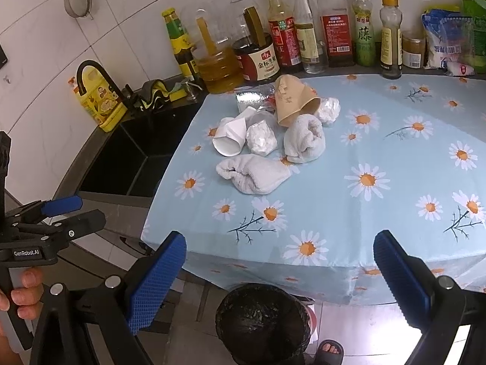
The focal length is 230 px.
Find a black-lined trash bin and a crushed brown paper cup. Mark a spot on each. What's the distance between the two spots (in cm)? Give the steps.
Black-lined trash bin: pixel (262, 324), depth ≈ 61.7 cm
Crushed brown paper cup: pixel (295, 98), depth ≈ 37.5 cm
Gap in the image plane ≈ 61.4 cm
Depth gap = 61.7 - 37.5 = 24.2 cm
Distance = √(gap in the image plane² + depth gap²) = √(61.4² + 24.2²) = 66.0 cm
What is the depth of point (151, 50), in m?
0.612
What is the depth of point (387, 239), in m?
0.097
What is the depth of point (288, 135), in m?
0.362
